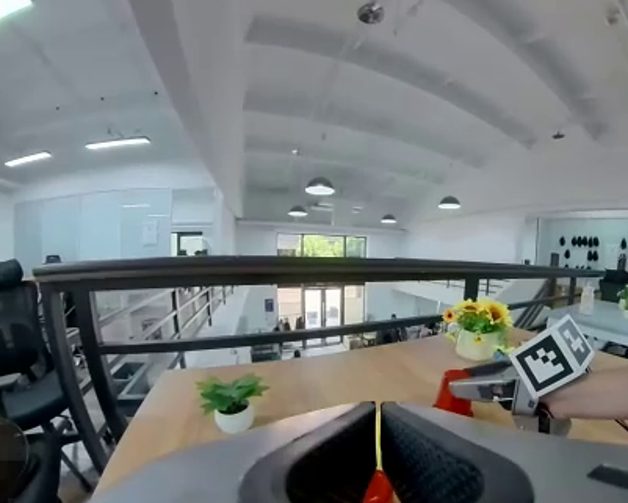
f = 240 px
the spot at <456, 256> range from camera (m): 5.36
estimated 3D distance, the spot at <248, 140> to the spot at <345, 223> (m): 3.25
spatial distance the spot at <456, 256> to the spot at <321, 206> (m): 3.97
greater camera distance (the spot at <440, 240>, the spot at <321, 206>): spot at <321, 206>
the spot at <516, 159> to the spot at <443, 187> straight line (m): 2.15
the spot at <345, 223> depth value (m): 6.71
nearer to lens (the spot at <443, 187> / the spot at <248, 140>): spot at <248, 140>
depth at the spot at <516, 159> (m): 3.94
